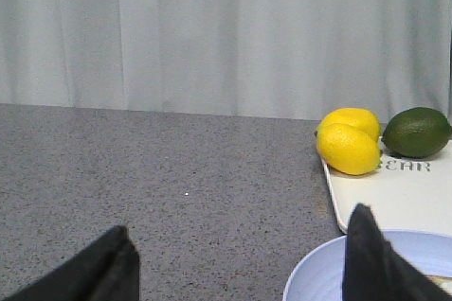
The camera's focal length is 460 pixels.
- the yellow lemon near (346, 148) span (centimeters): 8
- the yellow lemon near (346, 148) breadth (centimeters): 5
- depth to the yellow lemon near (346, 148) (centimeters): 54
